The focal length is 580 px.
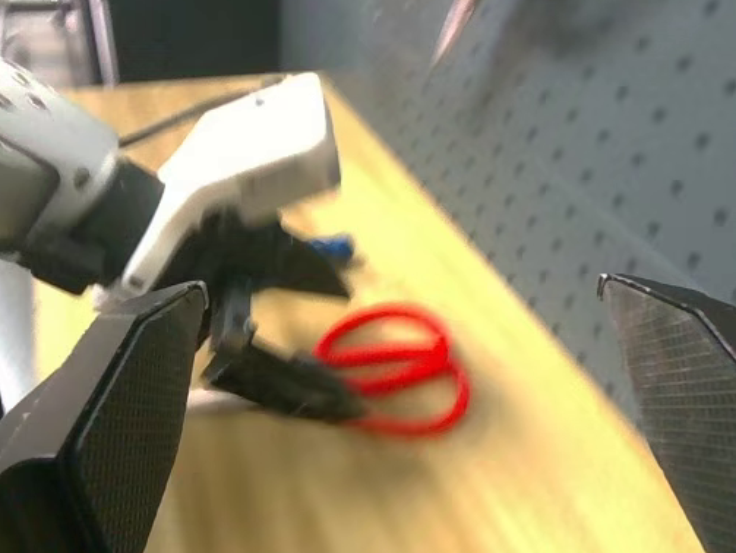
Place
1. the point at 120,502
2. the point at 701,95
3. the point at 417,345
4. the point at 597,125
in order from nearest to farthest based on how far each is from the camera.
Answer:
the point at 120,502 → the point at 701,95 → the point at 597,125 → the point at 417,345

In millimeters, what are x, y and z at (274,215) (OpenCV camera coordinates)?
(-35, -23, 215)

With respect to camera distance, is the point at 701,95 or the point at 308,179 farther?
the point at 701,95

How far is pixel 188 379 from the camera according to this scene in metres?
0.10

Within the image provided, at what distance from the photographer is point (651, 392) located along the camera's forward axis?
0.09 m

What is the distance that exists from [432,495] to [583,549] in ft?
0.24

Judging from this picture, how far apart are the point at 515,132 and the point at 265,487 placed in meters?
0.24

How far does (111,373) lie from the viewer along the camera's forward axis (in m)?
0.07

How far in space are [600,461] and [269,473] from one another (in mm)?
173

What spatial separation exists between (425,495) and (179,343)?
8.67 inches

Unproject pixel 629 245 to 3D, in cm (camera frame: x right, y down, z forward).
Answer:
(13.2, -1.6, 29.0)

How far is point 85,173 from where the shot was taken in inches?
7.45

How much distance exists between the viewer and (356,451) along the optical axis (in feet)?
0.97

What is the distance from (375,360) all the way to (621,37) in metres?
0.21

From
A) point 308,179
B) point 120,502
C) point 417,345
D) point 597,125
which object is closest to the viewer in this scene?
point 120,502

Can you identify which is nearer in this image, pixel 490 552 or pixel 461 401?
pixel 490 552

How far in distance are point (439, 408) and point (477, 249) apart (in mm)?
135

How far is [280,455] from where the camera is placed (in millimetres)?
288

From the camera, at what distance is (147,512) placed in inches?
3.09

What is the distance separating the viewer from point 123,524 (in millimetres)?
71

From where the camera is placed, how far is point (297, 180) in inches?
7.78

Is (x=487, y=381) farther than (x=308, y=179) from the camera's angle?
Yes

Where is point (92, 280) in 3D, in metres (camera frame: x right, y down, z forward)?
(-0.095, 0.001, 0.194)
